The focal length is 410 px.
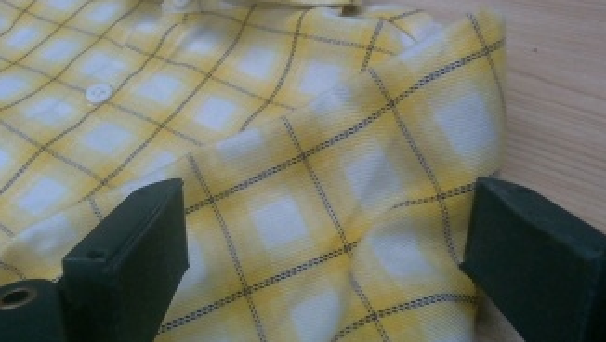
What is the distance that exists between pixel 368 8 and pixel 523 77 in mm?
67

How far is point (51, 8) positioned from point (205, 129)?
0.429 feet

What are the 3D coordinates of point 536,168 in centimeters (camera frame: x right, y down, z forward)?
(7.1, -0.1, 12.4)

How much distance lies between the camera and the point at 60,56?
18.3 cm

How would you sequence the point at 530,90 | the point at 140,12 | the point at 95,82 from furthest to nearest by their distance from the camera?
the point at 140,12
the point at 95,82
the point at 530,90

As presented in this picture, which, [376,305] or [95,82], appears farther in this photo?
[95,82]

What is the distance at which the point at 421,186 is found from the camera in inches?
4.04

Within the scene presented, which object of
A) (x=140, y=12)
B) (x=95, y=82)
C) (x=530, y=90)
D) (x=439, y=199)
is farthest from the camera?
(x=140, y=12)

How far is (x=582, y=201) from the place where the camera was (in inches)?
4.57

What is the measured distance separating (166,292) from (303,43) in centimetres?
10.8

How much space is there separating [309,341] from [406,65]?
0.251 feet

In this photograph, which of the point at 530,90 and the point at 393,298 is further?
the point at 530,90

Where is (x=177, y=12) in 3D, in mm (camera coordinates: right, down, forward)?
(-56, -71, 180)

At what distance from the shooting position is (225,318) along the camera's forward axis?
10.6cm

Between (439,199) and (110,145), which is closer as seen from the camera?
(439,199)

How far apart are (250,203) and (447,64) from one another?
0.216ft

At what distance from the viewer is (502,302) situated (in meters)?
0.076

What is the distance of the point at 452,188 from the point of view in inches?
3.94

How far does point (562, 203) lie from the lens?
0.117 m

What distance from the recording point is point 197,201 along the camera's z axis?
118mm

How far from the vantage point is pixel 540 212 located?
72 mm

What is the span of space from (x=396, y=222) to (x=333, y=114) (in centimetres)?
3.7

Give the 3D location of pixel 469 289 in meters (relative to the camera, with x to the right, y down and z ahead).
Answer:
(0.038, 0.027, 0.094)
